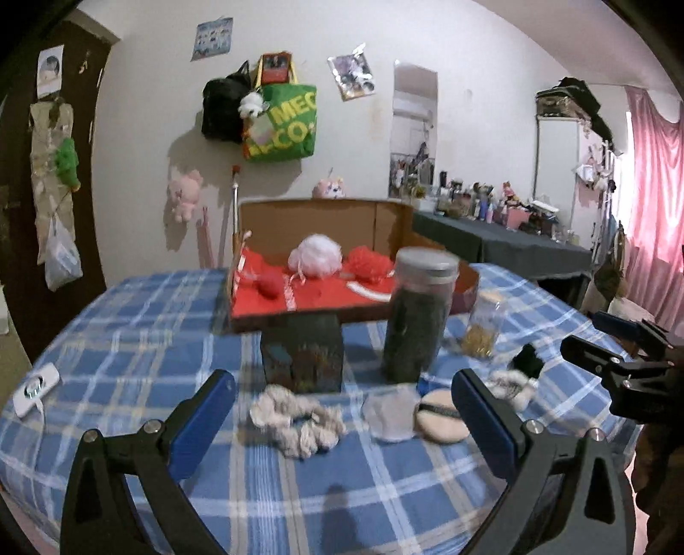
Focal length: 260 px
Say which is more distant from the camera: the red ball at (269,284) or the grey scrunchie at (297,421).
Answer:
The red ball
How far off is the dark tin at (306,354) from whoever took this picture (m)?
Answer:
0.208 metres
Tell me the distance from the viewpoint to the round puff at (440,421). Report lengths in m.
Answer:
0.192 metres
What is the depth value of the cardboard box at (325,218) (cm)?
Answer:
52.3 centimetres
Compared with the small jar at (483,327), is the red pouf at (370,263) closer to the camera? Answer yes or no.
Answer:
No
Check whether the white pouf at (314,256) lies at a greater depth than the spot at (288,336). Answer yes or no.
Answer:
Yes
